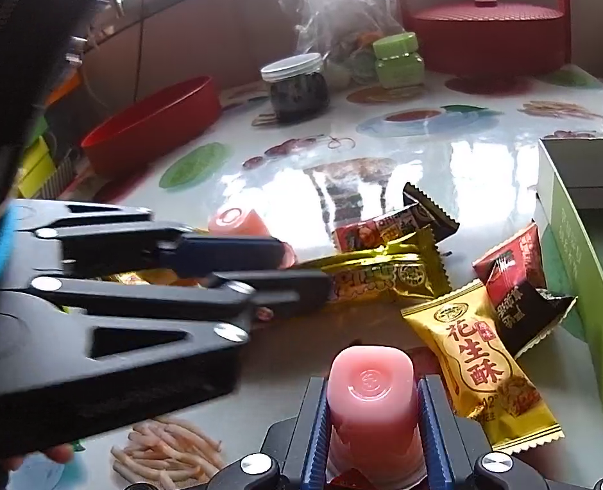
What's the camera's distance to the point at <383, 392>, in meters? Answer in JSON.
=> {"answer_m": 0.100}
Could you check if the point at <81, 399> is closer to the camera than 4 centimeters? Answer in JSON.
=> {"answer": false}
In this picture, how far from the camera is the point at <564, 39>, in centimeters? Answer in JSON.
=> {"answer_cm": 37.3}
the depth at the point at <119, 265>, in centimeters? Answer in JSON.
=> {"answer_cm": 15.0}
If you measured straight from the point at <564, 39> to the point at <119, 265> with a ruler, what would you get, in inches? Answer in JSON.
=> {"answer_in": 21.0}
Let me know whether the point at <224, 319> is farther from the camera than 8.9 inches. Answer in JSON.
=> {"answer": false}
